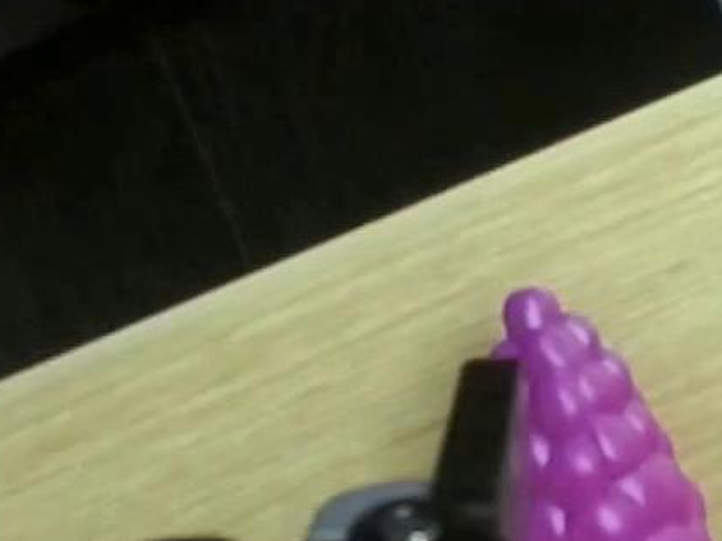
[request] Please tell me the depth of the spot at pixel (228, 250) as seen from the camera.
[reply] Roughly 1126 mm.
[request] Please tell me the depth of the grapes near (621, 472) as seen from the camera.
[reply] Roughly 223 mm.
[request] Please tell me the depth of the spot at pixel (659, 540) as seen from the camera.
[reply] Roughly 221 mm.
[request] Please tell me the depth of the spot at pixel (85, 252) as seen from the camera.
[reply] Roughly 1151 mm.
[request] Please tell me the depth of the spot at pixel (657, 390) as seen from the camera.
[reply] Roughly 256 mm.
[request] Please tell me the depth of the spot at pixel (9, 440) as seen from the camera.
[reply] Roughly 285 mm.
